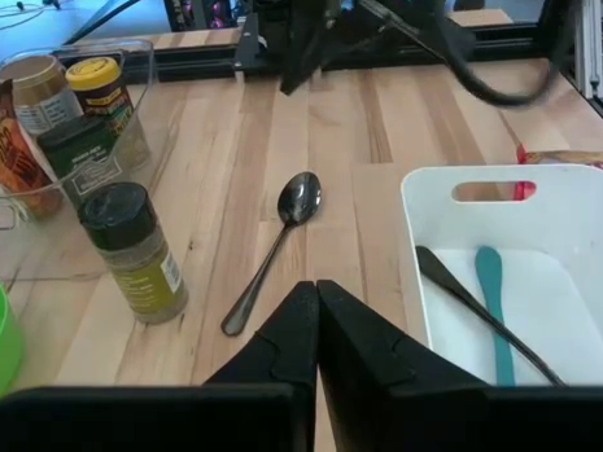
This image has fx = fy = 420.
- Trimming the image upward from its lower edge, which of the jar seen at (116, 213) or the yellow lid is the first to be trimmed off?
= the jar
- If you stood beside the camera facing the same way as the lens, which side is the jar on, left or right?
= left
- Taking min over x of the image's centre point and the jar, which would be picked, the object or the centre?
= the object
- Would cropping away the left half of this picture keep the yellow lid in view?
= no
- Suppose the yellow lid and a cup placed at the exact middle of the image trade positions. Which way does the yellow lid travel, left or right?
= right
